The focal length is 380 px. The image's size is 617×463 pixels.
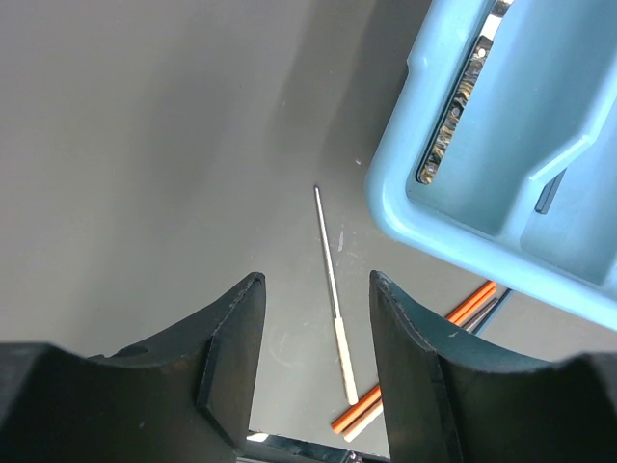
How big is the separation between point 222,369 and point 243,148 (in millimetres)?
191

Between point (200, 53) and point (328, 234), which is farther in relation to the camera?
point (328, 234)

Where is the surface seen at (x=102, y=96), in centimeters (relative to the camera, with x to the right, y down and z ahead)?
(-12.6, -8.1, 22.3)

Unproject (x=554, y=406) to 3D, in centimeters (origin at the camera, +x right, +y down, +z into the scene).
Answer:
(2.4, 1.8, 3.8)

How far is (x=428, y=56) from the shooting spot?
0.179 meters

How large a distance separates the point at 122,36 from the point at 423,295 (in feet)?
0.935

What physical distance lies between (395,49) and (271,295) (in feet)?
0.655

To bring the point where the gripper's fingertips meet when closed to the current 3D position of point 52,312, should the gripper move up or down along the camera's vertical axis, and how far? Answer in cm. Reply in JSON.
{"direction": "down", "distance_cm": 3.2}

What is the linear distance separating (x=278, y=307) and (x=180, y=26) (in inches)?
7.78

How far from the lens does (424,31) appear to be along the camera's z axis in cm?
18.0

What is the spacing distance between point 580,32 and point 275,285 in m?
0.303

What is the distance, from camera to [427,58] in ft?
0.588

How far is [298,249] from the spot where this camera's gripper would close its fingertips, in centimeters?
13.0

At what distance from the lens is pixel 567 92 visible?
271 millimetres

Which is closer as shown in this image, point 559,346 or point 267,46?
point 267,46

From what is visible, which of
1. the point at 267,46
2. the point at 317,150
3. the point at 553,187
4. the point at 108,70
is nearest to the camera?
the point at 108,70

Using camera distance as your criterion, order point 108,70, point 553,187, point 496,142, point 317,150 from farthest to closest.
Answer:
point 553,187 > point 496,142 > point 317,150 > point 108,70

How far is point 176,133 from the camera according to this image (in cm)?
23.9

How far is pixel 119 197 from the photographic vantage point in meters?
0.236

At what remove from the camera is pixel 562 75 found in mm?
287

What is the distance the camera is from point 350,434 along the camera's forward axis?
32.7 cm

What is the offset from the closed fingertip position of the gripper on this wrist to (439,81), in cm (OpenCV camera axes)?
(6.1, -9.3, 3.4)

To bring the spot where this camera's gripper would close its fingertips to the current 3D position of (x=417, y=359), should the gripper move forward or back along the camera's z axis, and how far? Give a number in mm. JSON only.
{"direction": "back", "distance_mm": 74}

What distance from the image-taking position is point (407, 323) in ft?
0.303

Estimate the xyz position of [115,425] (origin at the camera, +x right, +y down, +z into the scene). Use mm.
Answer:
(-25, 25, 48)

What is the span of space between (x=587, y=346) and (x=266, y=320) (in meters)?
0.345

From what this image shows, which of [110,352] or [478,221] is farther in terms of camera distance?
[478,221]
